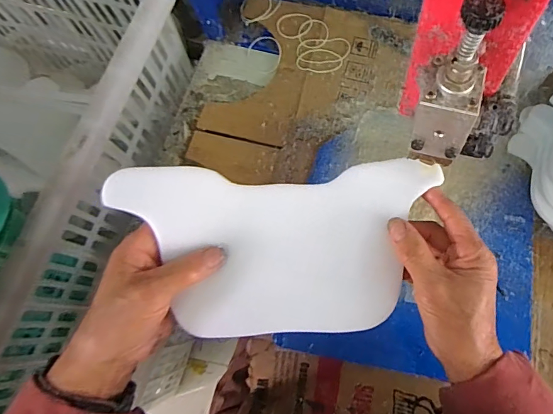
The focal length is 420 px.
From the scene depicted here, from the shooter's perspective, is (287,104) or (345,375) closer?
(345,375)

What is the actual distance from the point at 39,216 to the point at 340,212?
298mm

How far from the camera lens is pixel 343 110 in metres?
0.573

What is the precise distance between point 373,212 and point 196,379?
3.172ft

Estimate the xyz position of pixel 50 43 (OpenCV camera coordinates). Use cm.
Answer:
(-42.3, -32.2, 89.3)

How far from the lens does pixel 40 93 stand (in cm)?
77.2

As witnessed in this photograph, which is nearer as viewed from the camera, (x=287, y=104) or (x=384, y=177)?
(x=384, y=177)

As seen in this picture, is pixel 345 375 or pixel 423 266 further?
pixel 345 375

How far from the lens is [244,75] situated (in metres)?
0.622

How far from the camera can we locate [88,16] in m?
0.744

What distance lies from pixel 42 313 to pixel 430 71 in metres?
0.525

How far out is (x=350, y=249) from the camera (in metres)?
0.342

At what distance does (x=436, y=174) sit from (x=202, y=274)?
206 millimetres

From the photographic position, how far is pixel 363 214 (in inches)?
13.33

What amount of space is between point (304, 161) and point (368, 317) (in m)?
0.275

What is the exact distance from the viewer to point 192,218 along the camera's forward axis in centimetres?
35.5

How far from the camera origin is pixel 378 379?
0.514m

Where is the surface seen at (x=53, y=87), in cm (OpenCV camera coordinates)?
(-35.9, -20.3, 77.2)

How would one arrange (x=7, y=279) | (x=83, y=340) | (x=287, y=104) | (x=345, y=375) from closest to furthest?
(x=83, y=340) → (x=7, y=279) → (x=345, y=375) → (x=287, y=104)

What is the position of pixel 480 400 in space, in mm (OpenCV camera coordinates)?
(157, 149, 302)

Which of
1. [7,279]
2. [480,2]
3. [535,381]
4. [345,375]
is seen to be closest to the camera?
[480,2]

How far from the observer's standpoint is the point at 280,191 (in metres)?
0.352

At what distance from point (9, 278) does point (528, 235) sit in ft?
1.846
